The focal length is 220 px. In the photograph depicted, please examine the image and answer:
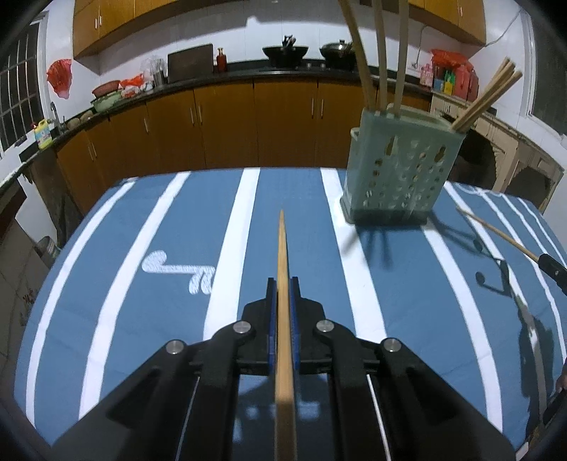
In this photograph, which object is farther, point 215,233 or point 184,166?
point 184,166

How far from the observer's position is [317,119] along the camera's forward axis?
122.9 cm

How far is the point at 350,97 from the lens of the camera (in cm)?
110.6

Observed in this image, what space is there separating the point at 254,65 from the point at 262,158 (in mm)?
850

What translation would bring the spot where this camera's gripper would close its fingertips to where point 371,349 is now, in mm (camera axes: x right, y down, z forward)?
(35, 12, -59)

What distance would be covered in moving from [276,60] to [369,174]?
1421 millimetres

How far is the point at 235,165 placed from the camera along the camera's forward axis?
1469 mm

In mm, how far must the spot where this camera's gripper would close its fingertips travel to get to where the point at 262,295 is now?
74

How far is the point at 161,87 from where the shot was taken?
120.2 cm

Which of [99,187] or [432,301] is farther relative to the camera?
[99,187]

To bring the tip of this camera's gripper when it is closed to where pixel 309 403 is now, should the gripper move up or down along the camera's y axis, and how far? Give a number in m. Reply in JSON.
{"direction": "down", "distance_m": 0.094}

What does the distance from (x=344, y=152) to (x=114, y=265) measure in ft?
4.78

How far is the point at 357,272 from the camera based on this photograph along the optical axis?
0.21 metres

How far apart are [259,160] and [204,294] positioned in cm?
136.5

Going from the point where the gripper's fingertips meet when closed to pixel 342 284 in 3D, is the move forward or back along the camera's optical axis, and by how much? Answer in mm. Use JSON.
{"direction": "forward", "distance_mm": 75}

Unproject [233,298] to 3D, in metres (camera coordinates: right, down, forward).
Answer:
(-0.047, 0.063, 0.195)

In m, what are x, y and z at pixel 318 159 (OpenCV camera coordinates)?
(0.245, -0.496, 1.434)

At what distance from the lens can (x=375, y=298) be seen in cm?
19.1

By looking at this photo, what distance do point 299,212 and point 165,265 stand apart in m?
0.18

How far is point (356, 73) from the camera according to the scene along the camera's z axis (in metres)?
1.14

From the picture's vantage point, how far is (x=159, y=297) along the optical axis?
0.19 metres

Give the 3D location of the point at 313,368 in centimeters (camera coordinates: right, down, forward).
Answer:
(1.1, 4.9, 6.6)

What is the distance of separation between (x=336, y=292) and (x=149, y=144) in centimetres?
166.3

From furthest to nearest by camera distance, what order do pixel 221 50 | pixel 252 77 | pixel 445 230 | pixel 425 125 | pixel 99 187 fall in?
pixel 221 50 > pixel 99 187 > pixel 252 77 > pixel 445 230 > pixel 425 125

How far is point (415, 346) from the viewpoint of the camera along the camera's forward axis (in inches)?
5.89

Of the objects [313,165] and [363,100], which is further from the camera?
[313,165]

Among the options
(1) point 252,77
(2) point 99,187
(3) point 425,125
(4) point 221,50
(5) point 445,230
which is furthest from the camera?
(4) point 221,50
